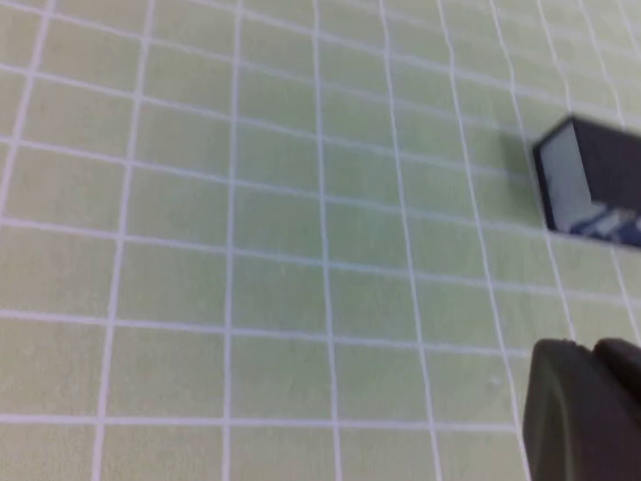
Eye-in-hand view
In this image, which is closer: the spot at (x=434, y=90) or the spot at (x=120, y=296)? spot at (x=120, y=296)
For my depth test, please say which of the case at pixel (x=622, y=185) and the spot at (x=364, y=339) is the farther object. case at pixel (x=622, y=185)
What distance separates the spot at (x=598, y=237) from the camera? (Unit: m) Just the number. 0.391
